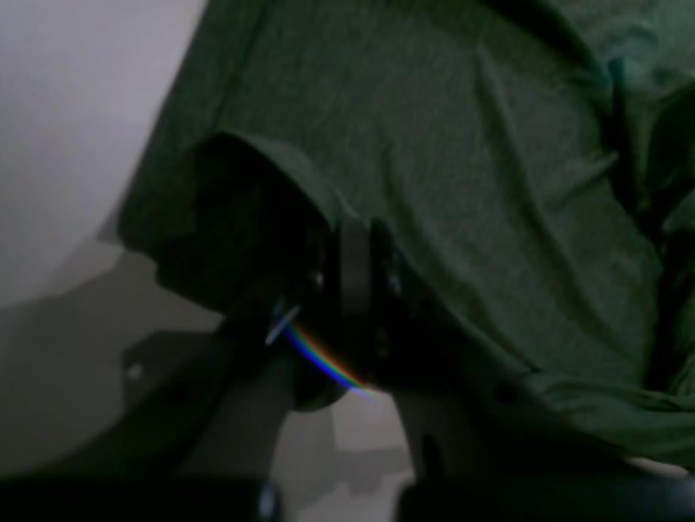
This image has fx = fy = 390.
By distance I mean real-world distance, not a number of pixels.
Q: Please compute the straight-line distance between pixel (x=266, y=40) and pixel (x=540, y=245). Reply in plain English.
A: approx 179 mm
Q: Please compute the straight-line distance between pixel (x=400, y=85) and pixel (x=425, y=201). Reply in plain English.
A: approx 52 mm
Q: Please compute the straight-line distance between pixel (x=326, y=473) and pixel (x=608, y=32). Reply in plain English.
A: approx 295 mm
